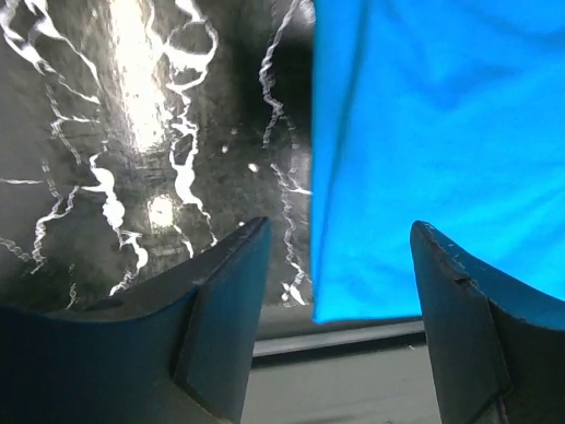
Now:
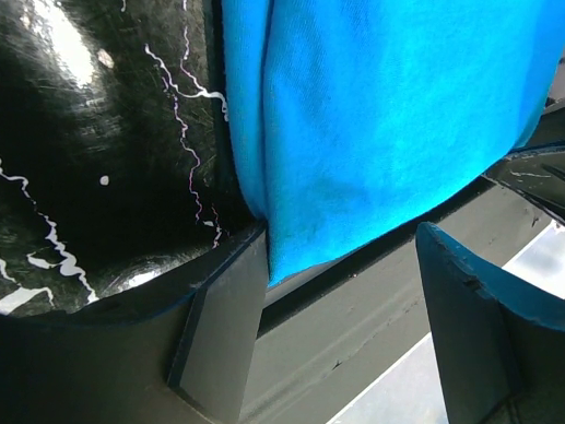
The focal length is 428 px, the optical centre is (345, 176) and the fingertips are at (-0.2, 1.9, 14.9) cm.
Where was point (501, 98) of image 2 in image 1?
out of view
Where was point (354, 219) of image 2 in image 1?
[391, 290]
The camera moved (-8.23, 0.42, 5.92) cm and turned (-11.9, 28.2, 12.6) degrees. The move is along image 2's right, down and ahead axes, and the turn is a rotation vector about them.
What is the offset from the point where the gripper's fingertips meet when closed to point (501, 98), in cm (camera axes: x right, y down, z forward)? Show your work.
In image 1: out of view, so can't triangulate
Estimated depth ≈ 20.5 cm
Right of the camera = (x - centre x) × depth / focal length = (501 - 345) × 20.5 / 428 = 7.5 cm
Down from the camera = (y - centre y) × depth / focal length = (98 - 176) × 20.5 / 428 = -3.7 cm
Offset = (right, down, depth) - fingertips = (7.5, -3.7, 20.5) - (-0.2, 1.9, 14.9) = (7.7, -5.6, 5.6) cm
Between the fingers? no
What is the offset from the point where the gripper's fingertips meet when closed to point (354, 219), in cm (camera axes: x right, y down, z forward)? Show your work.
In image 1: (391, 290)
Lens distortion: small
Without the rotation = (391, 290) rotated by (11.9, -28.2, -12.6) degrees = (190, 212)
Disparity in x = 190 - 354 = -164 px
Pixels from centre = 190 - 345 = -155 px
Depth = (focal length × move right - pixels from centre × move ahead) / disparity = (428 × (-8.23) - (-155) × 5.92) / (-164) = (-3522.44 - (-917.6)) / (-164) = -2604.84 / (-164) = 15.9 cm
Right of the camera = (x - centre x) × depth / focal length = (354 - 345) × 15.9 / 428 = 0.3 cm
Down from the camera = (y - centre y) × depth / focal length = (219 - 176) × 15.9 / 428 = 1.6 cm
Offset = (right, down, depth) - fingertips = (0.3, 1.6, 15.9) - (-0.2, 1.9, 14.9) = (0.5, -0.3, 1.0) cm
Between the fingers? maybe
